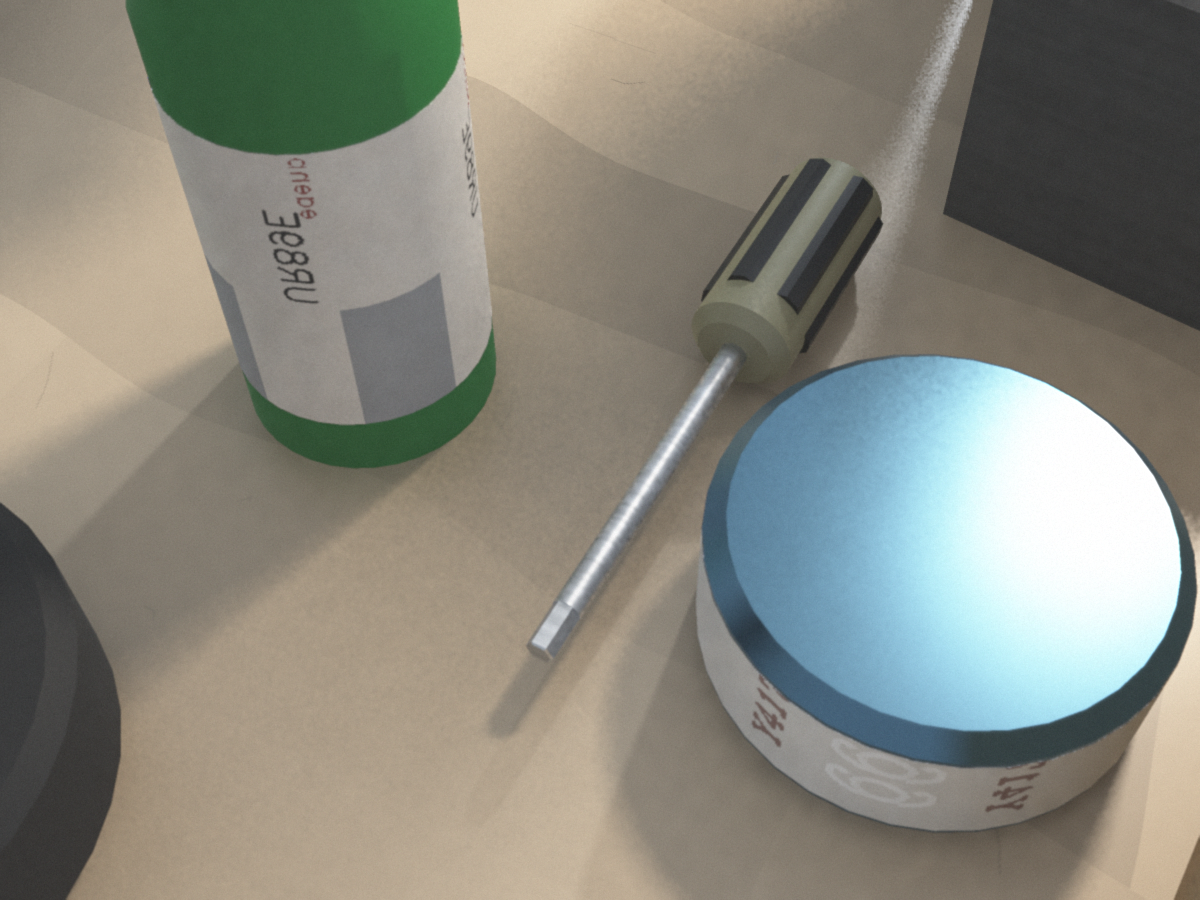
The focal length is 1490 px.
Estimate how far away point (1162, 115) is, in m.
0.30
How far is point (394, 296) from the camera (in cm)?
27.2
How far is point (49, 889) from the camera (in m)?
0.24
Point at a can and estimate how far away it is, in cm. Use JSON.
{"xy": [940, 590], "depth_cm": 24.9}
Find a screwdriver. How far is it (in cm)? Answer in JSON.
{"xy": [742, 340], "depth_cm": 30.6}
